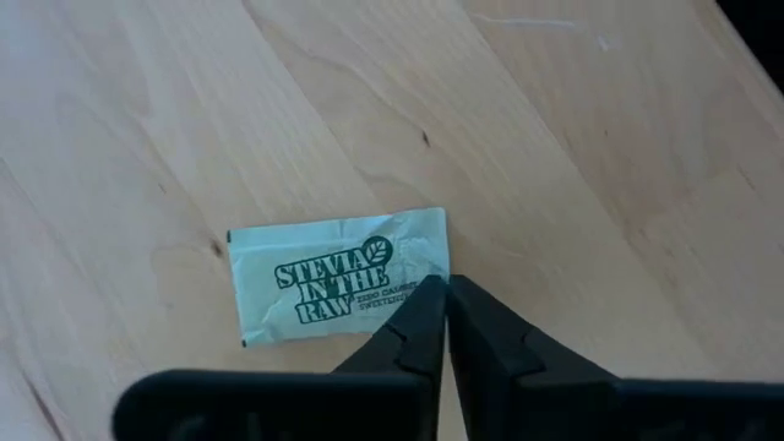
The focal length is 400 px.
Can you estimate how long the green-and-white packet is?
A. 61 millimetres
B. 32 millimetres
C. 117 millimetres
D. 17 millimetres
A
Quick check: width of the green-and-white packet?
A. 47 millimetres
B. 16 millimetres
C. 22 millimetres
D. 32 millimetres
D
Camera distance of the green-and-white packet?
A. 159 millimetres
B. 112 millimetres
B
